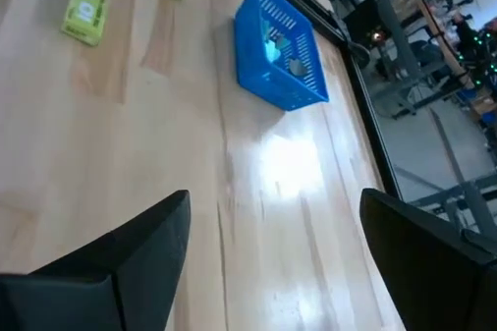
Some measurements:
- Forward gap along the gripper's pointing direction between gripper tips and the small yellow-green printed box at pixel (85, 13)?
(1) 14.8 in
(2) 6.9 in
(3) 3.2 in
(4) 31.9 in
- (2)
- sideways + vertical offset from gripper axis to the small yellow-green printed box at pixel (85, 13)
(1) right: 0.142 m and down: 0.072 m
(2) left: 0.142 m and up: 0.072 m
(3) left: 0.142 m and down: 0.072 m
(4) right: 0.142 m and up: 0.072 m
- (2)
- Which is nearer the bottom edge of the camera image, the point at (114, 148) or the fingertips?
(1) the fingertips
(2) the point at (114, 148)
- (1)
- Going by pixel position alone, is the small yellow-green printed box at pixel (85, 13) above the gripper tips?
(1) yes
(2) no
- (1)
